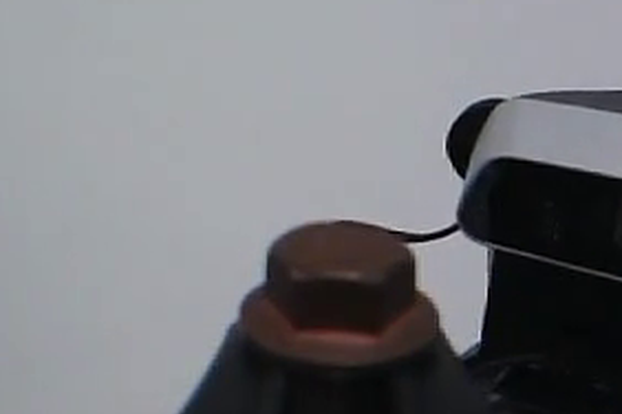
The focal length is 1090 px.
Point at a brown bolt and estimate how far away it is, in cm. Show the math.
Pixel: (340, 304)
Endpoints: (339, 223), (339, 366)
Span in pixels = 366 − 223 = 143 px
Actual span ≈ 1.3 cm
Depth = focal length × actual span / span in pixels = 1090 × 1.3 / 143 = 9.9 cm
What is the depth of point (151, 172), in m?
0.750
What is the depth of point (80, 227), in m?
0.768
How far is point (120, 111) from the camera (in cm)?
74.0
